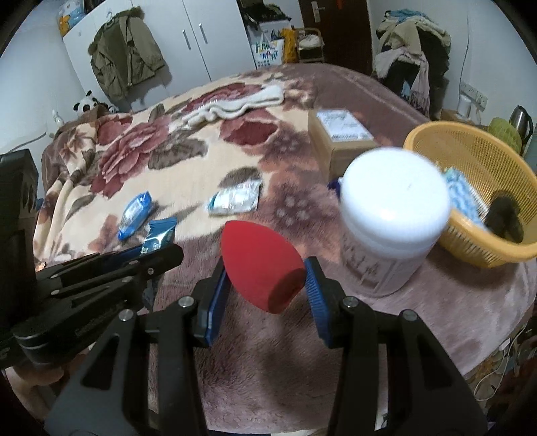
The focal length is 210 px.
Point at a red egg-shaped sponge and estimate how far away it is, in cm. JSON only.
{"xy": [265, 268], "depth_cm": 9.3}
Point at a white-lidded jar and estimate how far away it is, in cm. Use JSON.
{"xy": [396, 206], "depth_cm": 12.3}
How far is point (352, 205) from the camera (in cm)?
14.4
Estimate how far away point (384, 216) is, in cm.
12.4
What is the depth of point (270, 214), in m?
0.319
